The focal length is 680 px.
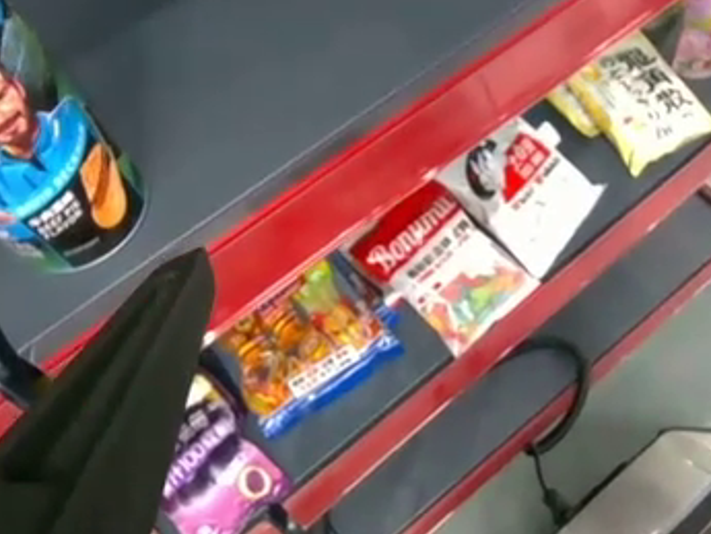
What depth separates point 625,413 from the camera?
111.9 centimetres

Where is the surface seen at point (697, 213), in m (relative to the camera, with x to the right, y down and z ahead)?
(0.624, -0.098, 1.178)

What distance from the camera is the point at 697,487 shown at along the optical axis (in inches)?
34.20

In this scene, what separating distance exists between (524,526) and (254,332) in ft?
2.08

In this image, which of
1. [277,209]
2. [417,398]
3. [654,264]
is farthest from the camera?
[654,264]

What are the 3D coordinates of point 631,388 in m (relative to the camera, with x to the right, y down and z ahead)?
(0.488, 0.215, 1.136)

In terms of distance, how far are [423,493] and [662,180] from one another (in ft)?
1.91

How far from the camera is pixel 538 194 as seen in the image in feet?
2.43

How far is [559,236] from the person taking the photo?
28.95 inches

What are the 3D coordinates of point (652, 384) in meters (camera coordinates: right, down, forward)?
(0.525, 0.208, 1.135)

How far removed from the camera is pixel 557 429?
40.26 inches

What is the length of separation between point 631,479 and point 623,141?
460 millimetres

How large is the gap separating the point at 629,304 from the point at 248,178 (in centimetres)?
95.6

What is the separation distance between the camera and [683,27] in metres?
0.77

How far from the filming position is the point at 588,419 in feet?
3.67

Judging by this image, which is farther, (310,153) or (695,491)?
(695,491)

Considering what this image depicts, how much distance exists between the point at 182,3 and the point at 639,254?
97.9 cm

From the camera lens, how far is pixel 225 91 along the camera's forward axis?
35.5 cm

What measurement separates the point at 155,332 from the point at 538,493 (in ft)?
3.61

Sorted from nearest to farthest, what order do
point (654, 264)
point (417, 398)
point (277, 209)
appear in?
point (277, 209) < point (417, 398) < point (654, 264)

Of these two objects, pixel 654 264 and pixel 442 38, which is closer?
pixel 442 38

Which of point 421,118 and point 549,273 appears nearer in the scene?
point 421,118

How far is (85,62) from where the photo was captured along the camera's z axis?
15.02 inches
